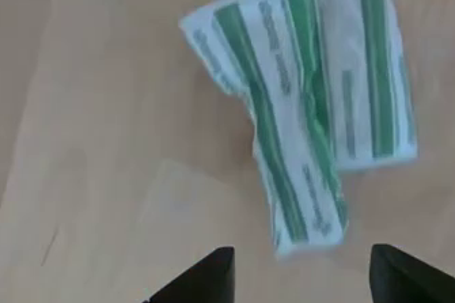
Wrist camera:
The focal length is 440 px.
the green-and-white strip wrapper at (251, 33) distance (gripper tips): 67 millimetres
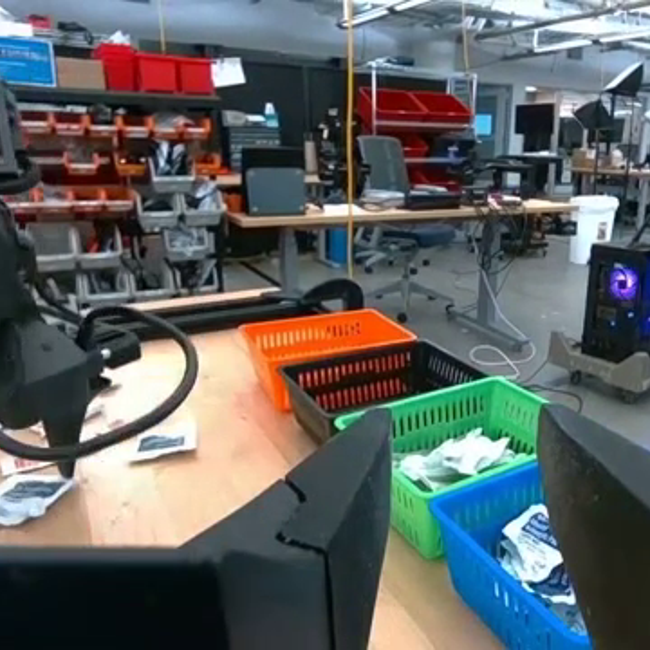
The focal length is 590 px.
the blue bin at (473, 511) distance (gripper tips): 237 millimetres
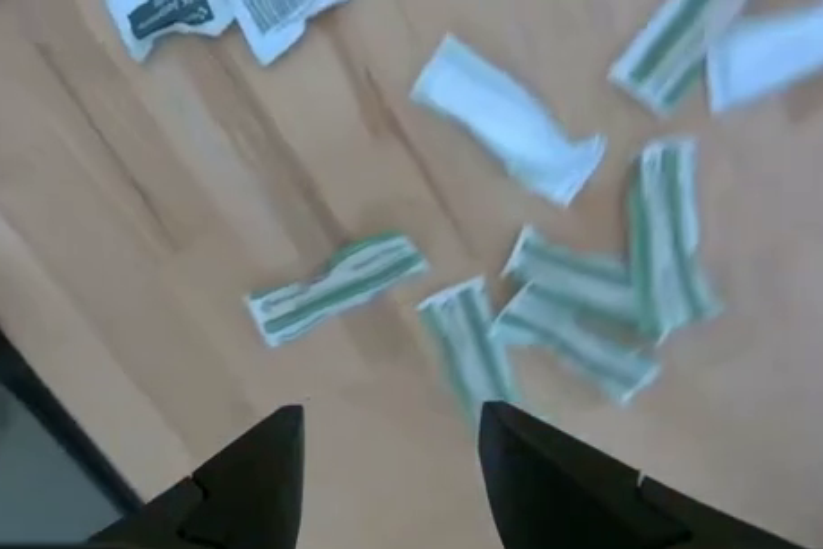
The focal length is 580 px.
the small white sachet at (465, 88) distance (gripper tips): 188 millimetres
